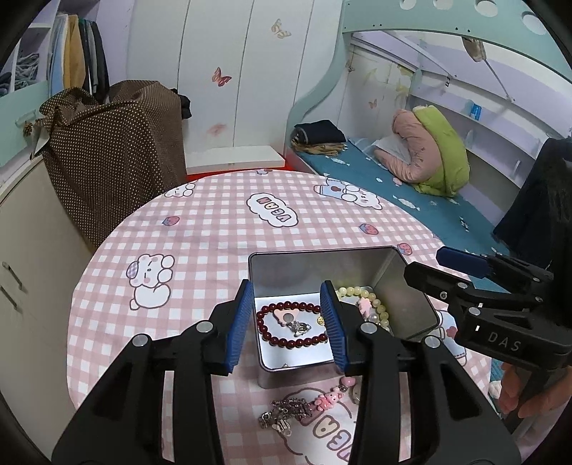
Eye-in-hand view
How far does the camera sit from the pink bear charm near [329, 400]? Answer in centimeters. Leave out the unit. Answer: 13.7
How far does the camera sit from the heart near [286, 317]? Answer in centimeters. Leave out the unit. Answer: 19.9
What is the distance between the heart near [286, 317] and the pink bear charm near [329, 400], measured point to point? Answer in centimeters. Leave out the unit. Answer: 9.0
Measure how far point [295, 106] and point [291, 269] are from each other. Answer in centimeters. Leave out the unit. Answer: 146.4
